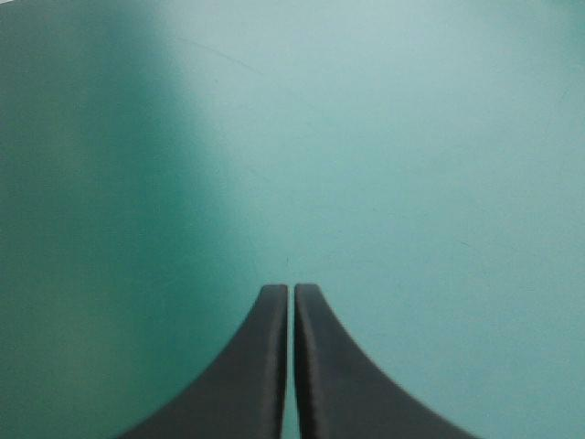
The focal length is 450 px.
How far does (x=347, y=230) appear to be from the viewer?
29.5 cm

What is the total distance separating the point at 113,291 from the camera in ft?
0.919

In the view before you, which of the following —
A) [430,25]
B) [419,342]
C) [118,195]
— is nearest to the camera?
[419,342]

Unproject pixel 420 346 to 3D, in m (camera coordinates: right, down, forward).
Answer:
(0.070, 0.080, 0.243)

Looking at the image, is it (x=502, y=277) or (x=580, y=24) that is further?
(x=580, y=24)

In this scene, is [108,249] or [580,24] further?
[580,24]

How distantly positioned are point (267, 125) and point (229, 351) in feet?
0.991

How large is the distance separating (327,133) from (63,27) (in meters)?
0.354

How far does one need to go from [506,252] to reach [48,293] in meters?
0.281

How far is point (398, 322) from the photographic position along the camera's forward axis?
0.827ft

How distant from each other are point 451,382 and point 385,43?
319mm

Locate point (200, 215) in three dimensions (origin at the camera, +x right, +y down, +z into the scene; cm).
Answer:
(-6.1, 1.3, 31.4)

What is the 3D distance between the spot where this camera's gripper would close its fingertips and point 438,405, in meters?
0.144

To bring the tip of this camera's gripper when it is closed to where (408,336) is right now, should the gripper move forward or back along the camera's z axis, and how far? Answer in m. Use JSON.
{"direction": "forward", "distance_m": 0.127}

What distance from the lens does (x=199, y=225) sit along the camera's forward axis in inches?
12.13

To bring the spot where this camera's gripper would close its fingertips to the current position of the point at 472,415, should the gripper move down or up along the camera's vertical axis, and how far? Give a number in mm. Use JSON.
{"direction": "down", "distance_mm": 74}

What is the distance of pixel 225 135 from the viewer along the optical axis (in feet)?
1.209

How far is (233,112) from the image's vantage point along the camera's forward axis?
0.388 meters

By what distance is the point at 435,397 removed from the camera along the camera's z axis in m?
0.226

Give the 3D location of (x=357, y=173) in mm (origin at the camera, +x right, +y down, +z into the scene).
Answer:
(50, -17, 328)

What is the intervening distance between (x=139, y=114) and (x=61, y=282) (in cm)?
16.7

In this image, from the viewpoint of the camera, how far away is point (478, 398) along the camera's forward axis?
224 millimetres

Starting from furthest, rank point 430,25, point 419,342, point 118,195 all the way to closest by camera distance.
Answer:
point 430,25, point 118,195, point 419,342

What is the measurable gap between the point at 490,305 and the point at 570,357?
1.72 inches

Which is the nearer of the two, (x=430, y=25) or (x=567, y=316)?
(x=567, y=316)

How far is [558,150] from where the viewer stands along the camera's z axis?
1.069 feet

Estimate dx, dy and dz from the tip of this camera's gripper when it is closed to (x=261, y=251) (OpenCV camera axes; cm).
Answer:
(-1.9, 0.3, 17.0)
